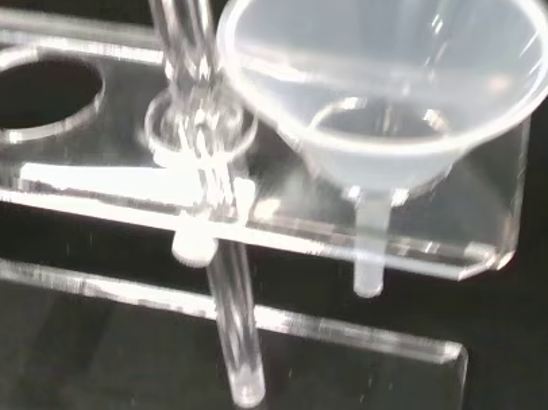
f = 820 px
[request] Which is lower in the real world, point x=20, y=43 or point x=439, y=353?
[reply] point x=439, y=353
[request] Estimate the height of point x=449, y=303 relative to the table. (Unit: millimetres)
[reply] 0 millimetres
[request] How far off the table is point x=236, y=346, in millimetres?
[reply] 54 millimetres
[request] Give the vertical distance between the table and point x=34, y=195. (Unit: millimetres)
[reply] 176 millimetres
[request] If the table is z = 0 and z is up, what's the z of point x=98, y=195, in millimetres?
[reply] 178 millimetres
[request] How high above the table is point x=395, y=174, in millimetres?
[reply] 198 millimetres
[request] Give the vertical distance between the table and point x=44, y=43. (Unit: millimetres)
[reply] 186 millimetres
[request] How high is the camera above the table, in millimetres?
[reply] 357 millimetres
